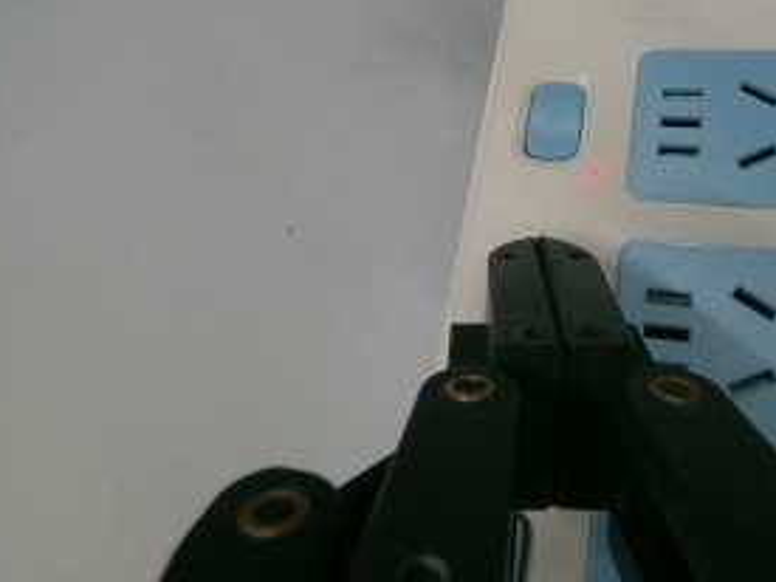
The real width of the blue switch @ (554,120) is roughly 0.011 meters.
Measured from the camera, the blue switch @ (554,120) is 0.126 meters away.
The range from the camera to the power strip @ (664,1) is 0.131 meters.
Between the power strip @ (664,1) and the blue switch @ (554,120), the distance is 0.036 meters.
